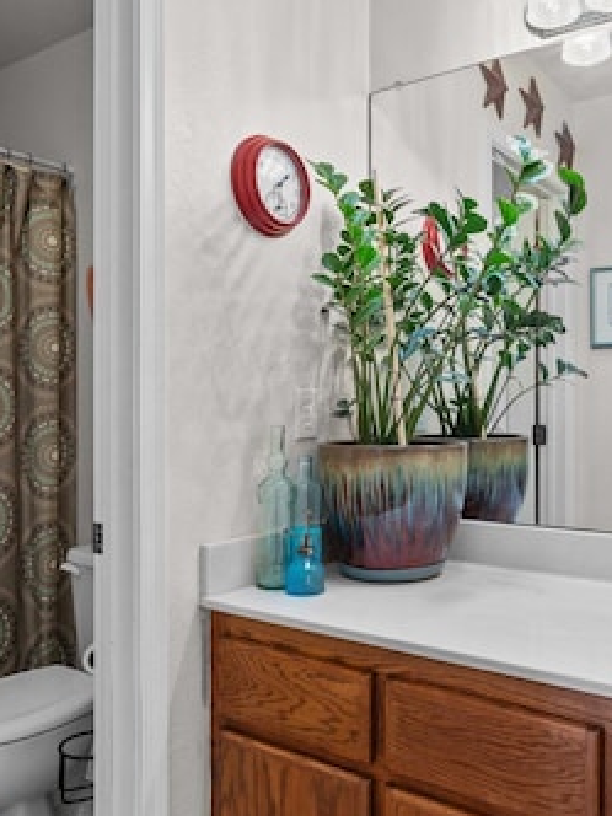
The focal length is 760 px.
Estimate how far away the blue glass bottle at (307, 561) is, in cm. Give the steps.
Edge pixels: (304, 525), (304, 597)
Actual span ~ 14.0 cm
Span in the image = 597 - 525 = 72 px
Distance from the camera = focal length * actual span / span in the image = 760 * 14.0 / 72 = 147.8 cm
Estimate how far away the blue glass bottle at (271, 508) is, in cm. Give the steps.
Edge pixels: (276, 428), (271, 589)
Actual span ~ 33.5 cm
Span in the image = sqrt((276 - 271)**2 + (589 - 428)**2) = 161 px
Distance from the camera = focal length * actual span / span in the image = 760 * 33.5 / 161 = 158.1 cm
